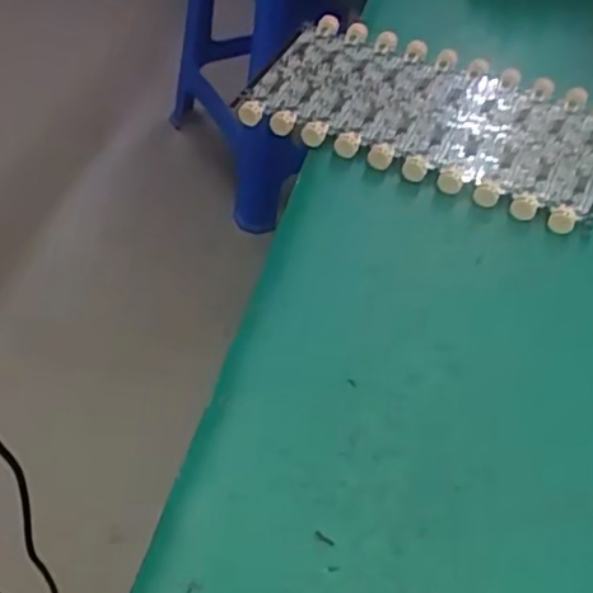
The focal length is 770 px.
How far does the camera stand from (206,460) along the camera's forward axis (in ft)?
0.800

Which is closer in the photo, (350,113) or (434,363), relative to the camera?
(434,363)

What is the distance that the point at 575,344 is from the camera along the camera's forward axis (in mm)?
312

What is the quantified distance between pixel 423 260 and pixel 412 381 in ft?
0.182

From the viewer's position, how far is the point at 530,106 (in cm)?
36.2

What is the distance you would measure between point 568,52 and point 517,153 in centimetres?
10.5

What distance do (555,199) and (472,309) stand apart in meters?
0.069

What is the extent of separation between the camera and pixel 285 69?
37.3cm

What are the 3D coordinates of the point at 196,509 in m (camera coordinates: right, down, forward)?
(-0.030, 0.065, 0.233)

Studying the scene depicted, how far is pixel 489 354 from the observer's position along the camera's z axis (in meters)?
0.283

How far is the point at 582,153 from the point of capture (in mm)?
343

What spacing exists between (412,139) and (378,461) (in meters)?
0.156

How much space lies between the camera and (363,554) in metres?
0.227

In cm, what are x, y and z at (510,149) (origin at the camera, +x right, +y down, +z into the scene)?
(9.3, -6.4, 34.4)

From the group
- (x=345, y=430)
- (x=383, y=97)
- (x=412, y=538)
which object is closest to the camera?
(x=412, y=538)

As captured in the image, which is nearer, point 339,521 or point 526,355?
point 339,521

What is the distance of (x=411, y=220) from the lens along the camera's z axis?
12.76 inches

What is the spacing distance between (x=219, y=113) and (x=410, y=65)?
3.519 feet

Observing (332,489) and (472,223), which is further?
(472,223)

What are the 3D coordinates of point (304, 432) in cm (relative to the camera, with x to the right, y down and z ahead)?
(0.3, 4.4, 25.2)

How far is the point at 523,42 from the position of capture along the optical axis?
413 mm

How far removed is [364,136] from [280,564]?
0.194 m

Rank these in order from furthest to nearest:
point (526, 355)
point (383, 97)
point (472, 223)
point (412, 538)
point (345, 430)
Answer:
point (383, 97) → point (472, 223) → point (526, 355) → point (345, 430) → point (412, 538)
